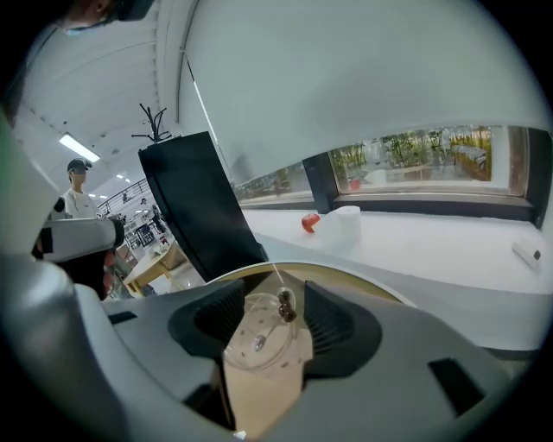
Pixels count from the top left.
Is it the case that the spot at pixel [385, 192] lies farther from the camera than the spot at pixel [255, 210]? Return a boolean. false
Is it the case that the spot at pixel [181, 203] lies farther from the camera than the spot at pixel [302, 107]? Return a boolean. true
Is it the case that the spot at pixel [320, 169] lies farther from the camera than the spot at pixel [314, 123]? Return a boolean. true
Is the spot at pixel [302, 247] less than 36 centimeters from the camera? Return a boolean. false
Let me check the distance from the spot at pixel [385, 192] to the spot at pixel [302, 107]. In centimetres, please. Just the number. 49.5
